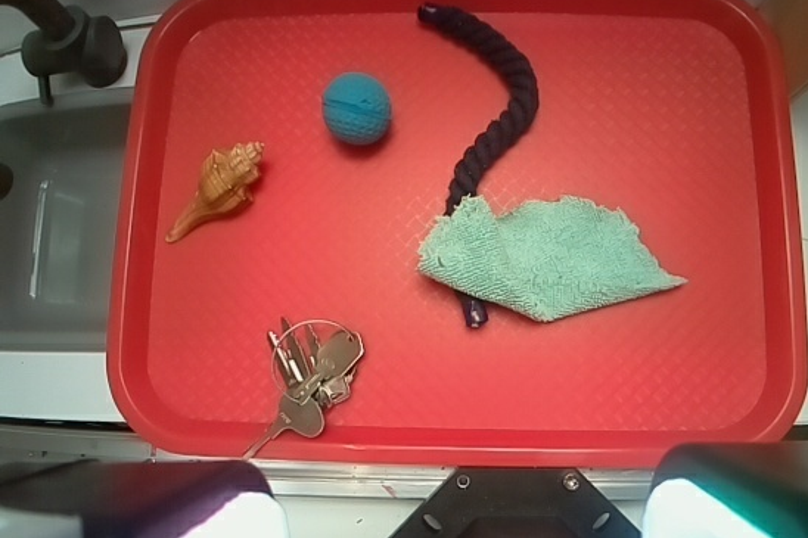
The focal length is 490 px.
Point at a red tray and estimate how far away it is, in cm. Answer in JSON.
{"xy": [456, 441], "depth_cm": 28.0}
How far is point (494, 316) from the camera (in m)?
0.295
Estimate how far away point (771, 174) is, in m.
0.294
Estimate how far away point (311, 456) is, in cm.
28.3
